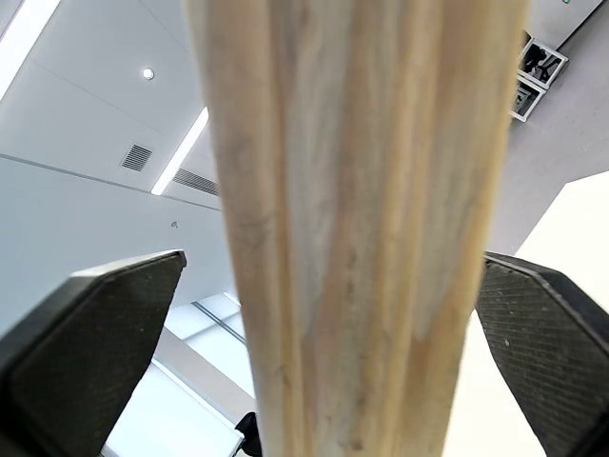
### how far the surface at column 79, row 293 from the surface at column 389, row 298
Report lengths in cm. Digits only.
7

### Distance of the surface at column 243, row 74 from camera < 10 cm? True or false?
true

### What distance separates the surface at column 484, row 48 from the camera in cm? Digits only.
6

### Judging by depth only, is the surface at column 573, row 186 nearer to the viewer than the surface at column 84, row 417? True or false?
false

